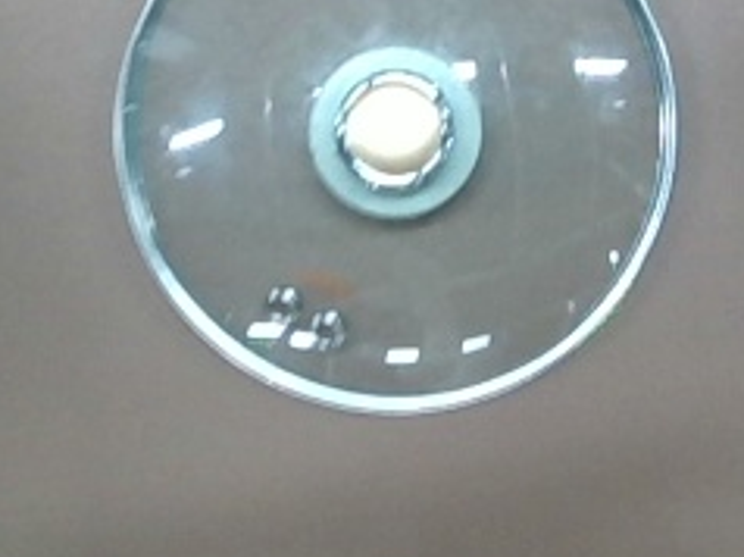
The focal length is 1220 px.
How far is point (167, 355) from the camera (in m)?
0.522
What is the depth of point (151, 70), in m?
0.524
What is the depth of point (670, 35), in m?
0.527
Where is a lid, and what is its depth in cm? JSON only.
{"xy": [395, 123], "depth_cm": 47.5}
